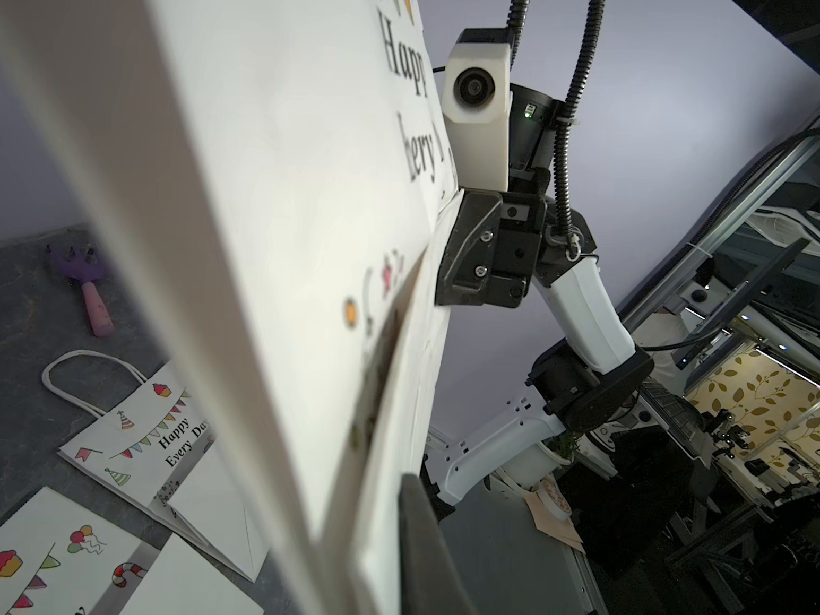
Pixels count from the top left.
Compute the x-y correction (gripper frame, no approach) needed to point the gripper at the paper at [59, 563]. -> left: 31.2 centimetres, then down: 28.8 centimetres
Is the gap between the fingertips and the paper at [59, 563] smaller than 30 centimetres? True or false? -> false
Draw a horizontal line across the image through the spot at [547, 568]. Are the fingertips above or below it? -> above
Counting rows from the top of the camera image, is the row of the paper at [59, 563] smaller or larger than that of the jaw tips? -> larger
